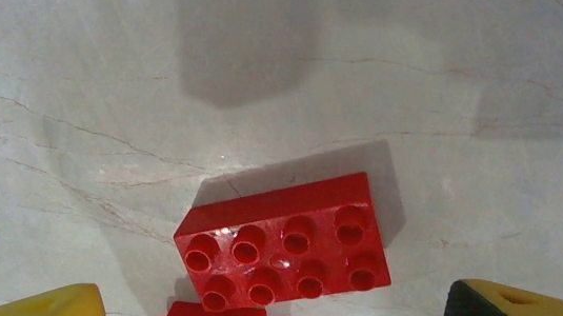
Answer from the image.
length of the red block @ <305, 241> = 6.3 centimetres
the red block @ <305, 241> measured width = 3.5 centimetres
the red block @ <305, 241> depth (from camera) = 12.7 centimetres
